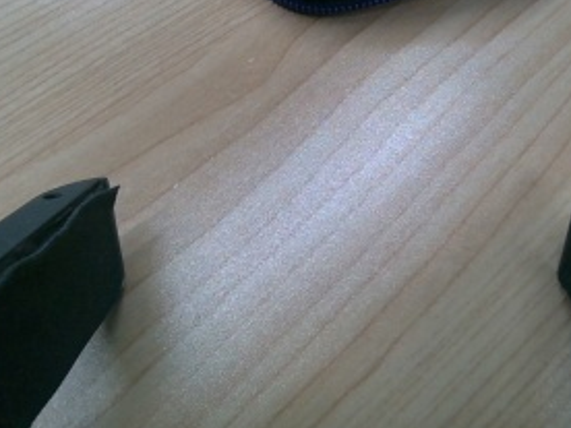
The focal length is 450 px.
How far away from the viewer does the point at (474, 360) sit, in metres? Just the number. 0.090
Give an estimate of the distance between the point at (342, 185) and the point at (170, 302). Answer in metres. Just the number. 0.046
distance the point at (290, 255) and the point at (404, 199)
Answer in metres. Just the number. 0.029
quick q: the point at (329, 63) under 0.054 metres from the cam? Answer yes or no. No
